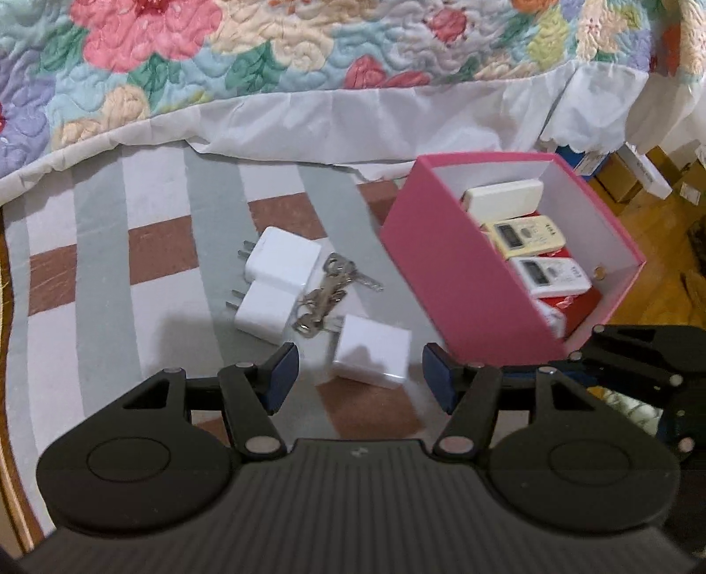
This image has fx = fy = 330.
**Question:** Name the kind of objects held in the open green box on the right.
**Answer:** The box is pink, not green; it holds small devices.

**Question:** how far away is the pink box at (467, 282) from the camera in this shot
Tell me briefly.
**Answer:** It's about 25.3 centimetres away.

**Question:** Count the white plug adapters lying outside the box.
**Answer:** There are three white plug adapters outside the box.

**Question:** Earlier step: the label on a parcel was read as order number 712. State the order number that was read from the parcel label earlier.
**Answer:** Order number 712

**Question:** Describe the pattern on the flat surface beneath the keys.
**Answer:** It has grey and white stripes with reddish-brown rectangular blocks.

